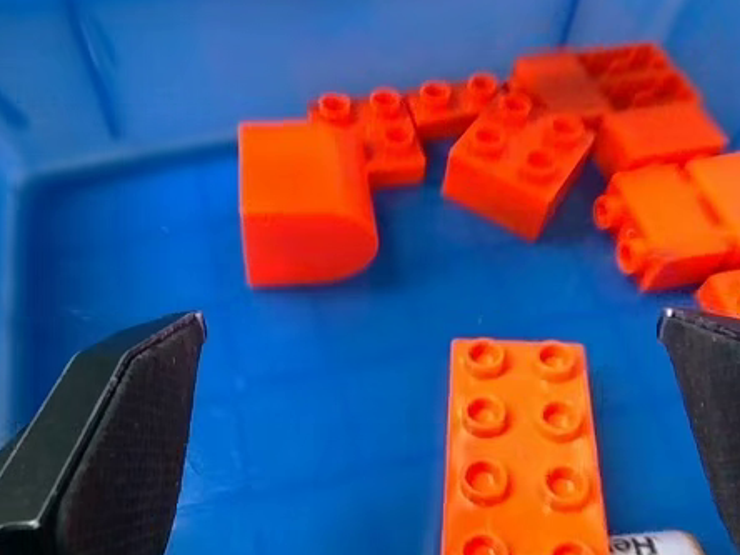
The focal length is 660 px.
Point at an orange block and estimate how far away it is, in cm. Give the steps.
Location: (524, 549)
Edges: (446, 480), (601, 488)
Span in the image = sqrt((601 - 446)^2 + (488 - 480)^2) = 155 px
Actual span: about 3.2 cm
Depth = focal length * actual span / span in the image = 660 * 3.2 / 155 = 13.6 cm
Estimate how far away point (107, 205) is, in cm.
19.7
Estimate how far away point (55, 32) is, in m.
0.165
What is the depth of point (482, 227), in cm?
19.3
